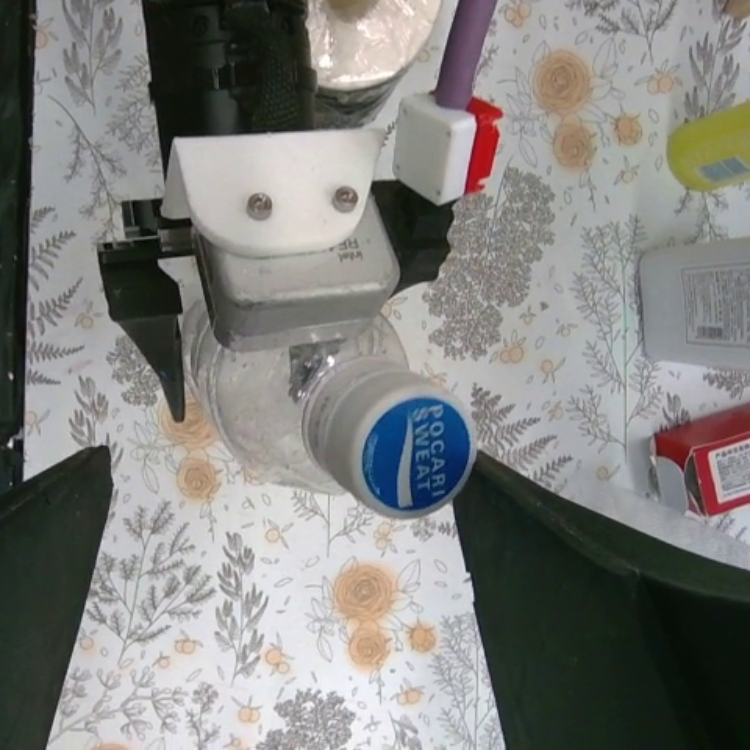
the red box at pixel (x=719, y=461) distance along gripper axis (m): 0.134
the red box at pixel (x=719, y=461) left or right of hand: right
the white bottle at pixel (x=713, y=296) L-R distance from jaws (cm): right by 24.7
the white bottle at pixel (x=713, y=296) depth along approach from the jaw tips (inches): 7.2
